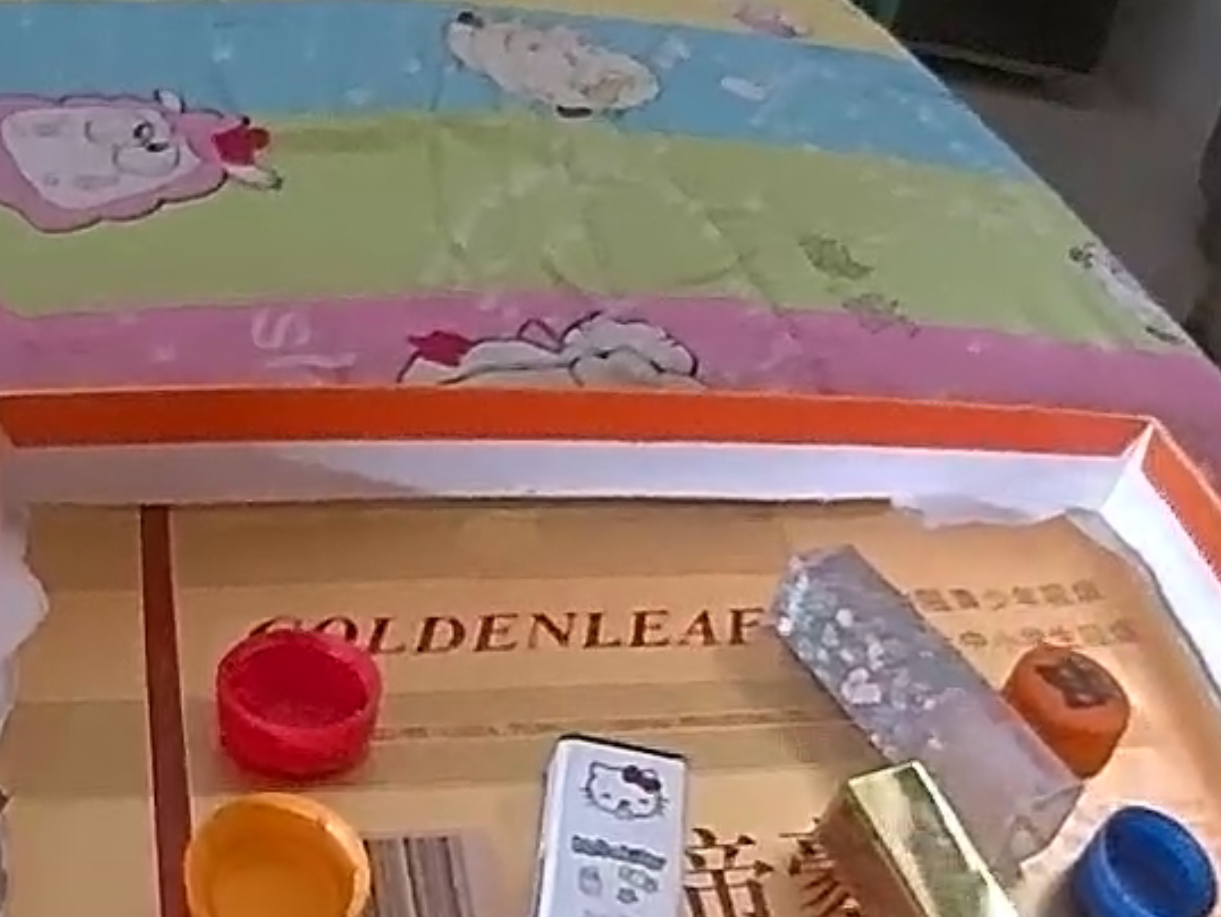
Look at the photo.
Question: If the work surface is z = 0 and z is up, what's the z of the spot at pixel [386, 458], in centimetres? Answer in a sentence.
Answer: Its height is 1.6 cm.

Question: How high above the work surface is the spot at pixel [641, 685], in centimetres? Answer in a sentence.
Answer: It's 0.0 cm up.

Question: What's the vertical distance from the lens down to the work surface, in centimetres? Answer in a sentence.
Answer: It's 20.6 cm up.

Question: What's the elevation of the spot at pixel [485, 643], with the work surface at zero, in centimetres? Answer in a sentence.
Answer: It's 0.0 cm up.

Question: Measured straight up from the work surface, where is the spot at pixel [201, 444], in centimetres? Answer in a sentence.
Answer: It's 2.0 cm up.

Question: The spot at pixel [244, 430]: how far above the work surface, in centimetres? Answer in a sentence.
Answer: It's 2.3 cm up.

